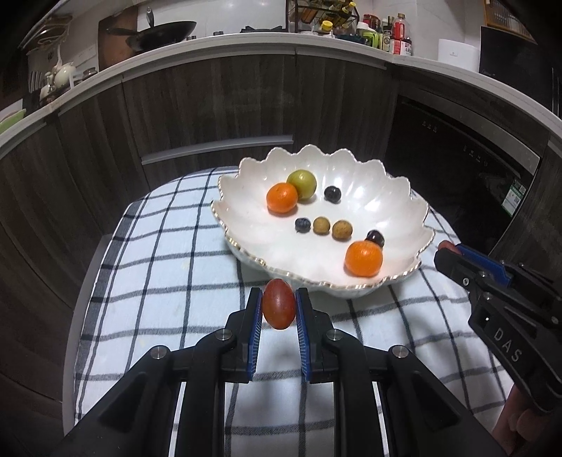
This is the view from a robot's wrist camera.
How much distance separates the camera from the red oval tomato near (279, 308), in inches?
~4.3 in
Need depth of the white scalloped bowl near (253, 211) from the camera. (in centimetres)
~30.8 cm
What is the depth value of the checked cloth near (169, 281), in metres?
~0.236 m
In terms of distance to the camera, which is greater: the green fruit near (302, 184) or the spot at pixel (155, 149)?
the spot at pixel (155, 149)
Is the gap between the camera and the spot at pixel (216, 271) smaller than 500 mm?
yes
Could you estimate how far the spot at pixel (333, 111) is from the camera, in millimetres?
~668 mm
